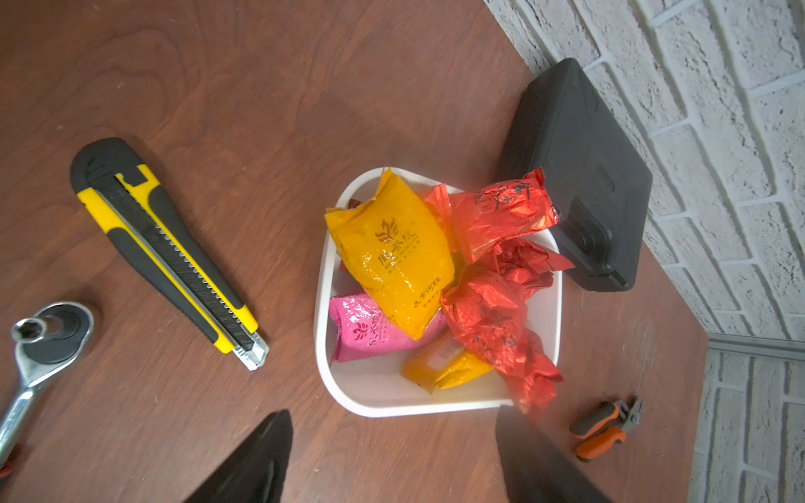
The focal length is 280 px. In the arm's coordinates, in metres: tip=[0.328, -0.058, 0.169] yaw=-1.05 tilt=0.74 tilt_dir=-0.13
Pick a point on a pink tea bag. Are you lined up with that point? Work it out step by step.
Pink tea bag: at (370, 336)
Where the gripper would land if lowered straight down: (325, 356)
Gap right in the picture ~ 0.045 m
Gap up in the picture ~ 0.003 m
Picture right, in the arm's axes = (cos(yaw), sin(yaw)) = (cos(-1.05), sin(-1.05)) = (0.498, -0.867)
Picture up, in the arm's axes = (-sin(yaw), cos(yaw)) = (0.867, 0.498)
Move = gap right * picture right + gap up * picture up = 0.045 * (0.498, -0.867) + 0.003 * (0.867, 0.498) = (0.025, -0.038) m
New position = tip + move = (0.328, -0.058) + (0.025, -0.038) = (0.353, -0.096) m
Length of the move = sqrt(0.025**2 + (-0.038)**2) = 0.045 m
Lined up (within 0.02 m)? 0.045 >= 0.02, so no
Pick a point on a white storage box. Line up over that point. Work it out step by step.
White storage box: at (384, 400)
Where the gripper would land if lowered straight down: (325, 356)
Gap right in the picture ~ 0.045 m
Gap up in the picture ~ -0.036 m
Picture right, in the arm's axes = (cos(yaw), sin(yaw)) = (cos(-1.05), sin(-1.05)) = (0.498, -0.867)
Picture up, in the arm's axes = (-sin(yaw), cos(yaw)) = (0.867, 0.498)
Move = gap right * picture right + gap up * picture up = 0.045 * (0.498, -0.867) + (-0.036) * (0.867, 0.498) = (-0.009, -0.057) m
New position = tip + move = (0.328, -0.058) + (-0.009, -0.057) = (0.319, -0.115) m
Length of the move = sqrt((-0.009)**2 + (-0.057)**2) = 0.058 m
Lined up before the move (within 0.02 m)? 0.058 >= 0.02, so no
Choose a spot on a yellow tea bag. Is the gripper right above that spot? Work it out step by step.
Yellow tea bag: at (390, 239)
Where the gripper would land if lowered straight down: (325, 356)
Gap right in the picture ~ 0.034 m
Gap up in the picture ~ 0.068 m
Picture right, in the arm's axes = (cos(yaw), sin(yaw)) = (cos(-1.05), sin(-1.05)) = (0.498, -0.867)
Picture up, in the arm's axes = (-sin(yaw), cos(yaw)) = (0.867, 0.498)
Move = gap right * picture right + gap up * picture up = 0.034 * (0.498, -0.867) + 0.068 * (0.867, 0.498) = (0.076, 0.004) m
New position = tip + move = (0.328, -0.058) + (0.076, 0.004) = (0.404, -0.054) m
Length of the move = sqrt(0.076**2 + 0.004**2) = 0.076 m
Lined up (within 0.02 m)? 0.076 >= 0.02, so no
